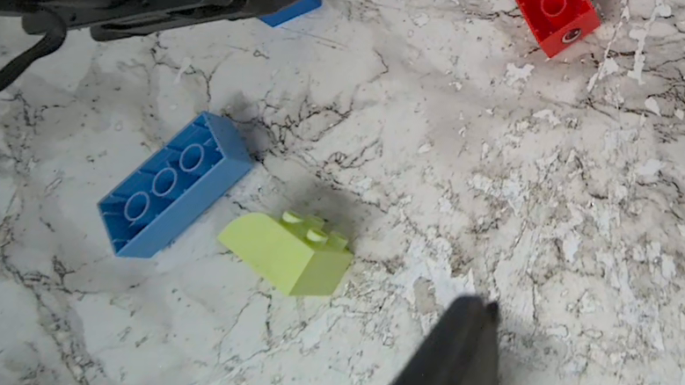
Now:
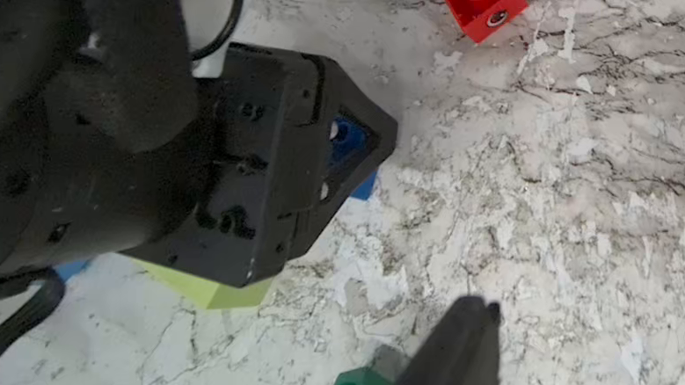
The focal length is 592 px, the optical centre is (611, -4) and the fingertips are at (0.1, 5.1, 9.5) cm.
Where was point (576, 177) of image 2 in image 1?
[642, 196]
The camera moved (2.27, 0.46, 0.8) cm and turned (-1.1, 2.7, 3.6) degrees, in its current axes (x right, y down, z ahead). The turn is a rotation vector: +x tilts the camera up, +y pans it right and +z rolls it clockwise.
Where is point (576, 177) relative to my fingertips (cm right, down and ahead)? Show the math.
Match in image 1: (642, 196)
Lens distortion: small
Without the rotation = (642, 196) rotated by (1.1, -2.7, -3.6) degrees = (626, 182)
Shift in x = 626 − 576 = 50 px
Pixels from centre = 626 − 611 = 15 px
Depth = (focal length × move right − pixels from centre × move ahead) ÷ shift = (592 × 2.27 − 15 × 0.8) ÷ 50 = (1343.84 − 12) ÷ 50 = 1331.84 ÷ 50 = 26.6 cm
Right of the camera ≈ -1.6 cm
Down from the camera ≈ 7.6 cm
From the fingertips = (right, down, depth) − fingertips = (-1.6, 7.6, 26.6) − (0.1, 5.1, 9.5) = (-1.7, 2.5, 17.1) cm
If I closed now, would that point be between the fingertips? no
